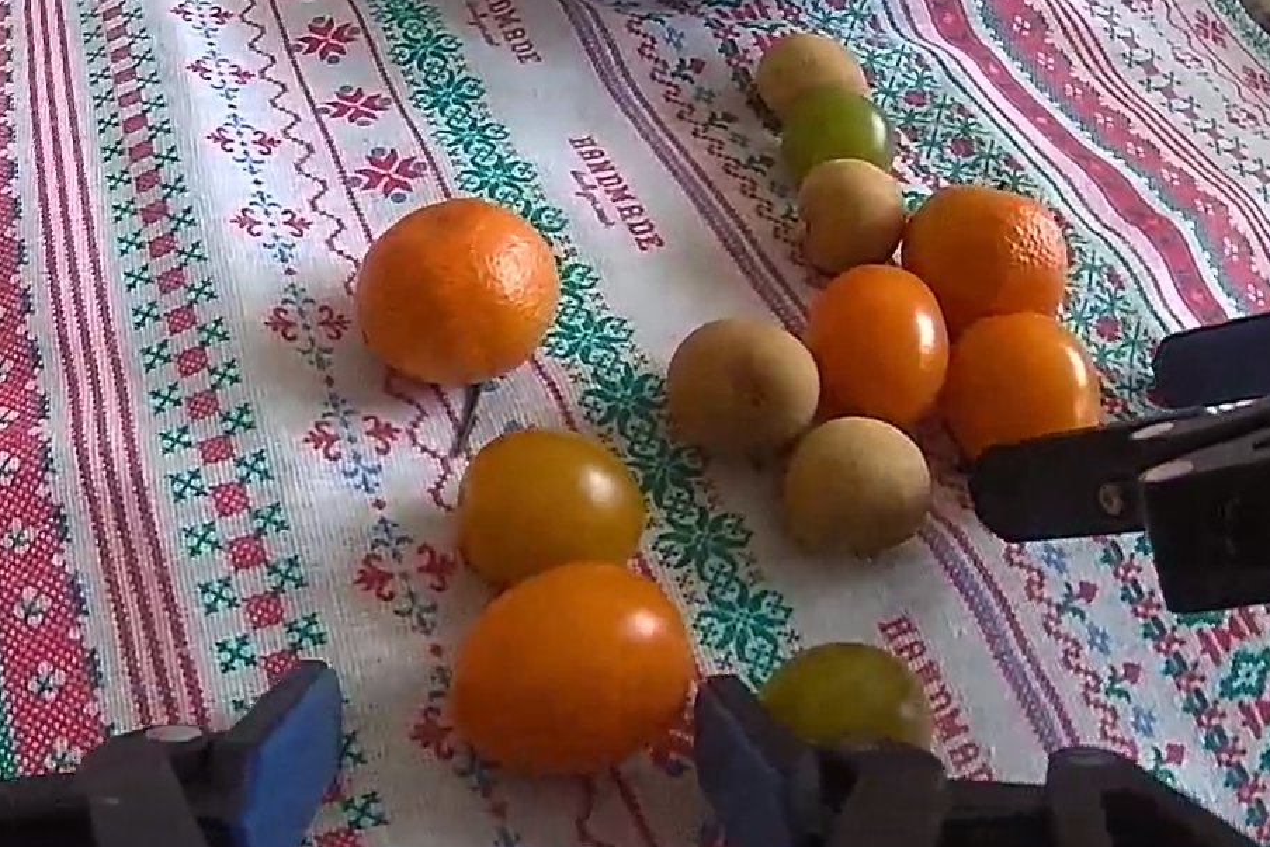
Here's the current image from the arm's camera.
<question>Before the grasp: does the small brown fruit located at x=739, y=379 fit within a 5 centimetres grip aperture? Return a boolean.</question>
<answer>true</answer>
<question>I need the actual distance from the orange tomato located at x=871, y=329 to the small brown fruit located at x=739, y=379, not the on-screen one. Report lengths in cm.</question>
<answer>2.9 centimetres</answer>
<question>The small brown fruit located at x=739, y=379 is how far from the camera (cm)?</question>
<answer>18.8 centimetres</answer>
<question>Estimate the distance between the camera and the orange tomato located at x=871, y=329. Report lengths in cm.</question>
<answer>19.2 centimetres</answer>
